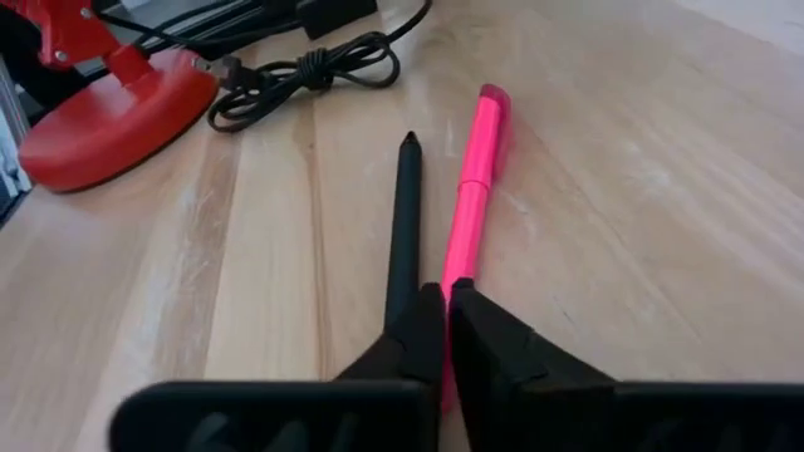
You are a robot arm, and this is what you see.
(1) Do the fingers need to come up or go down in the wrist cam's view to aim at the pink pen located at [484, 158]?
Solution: Up.
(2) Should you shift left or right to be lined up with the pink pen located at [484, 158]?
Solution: Right.
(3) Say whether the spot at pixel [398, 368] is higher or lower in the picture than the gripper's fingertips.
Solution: Lower.
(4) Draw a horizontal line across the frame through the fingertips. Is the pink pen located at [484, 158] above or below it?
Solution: Above.
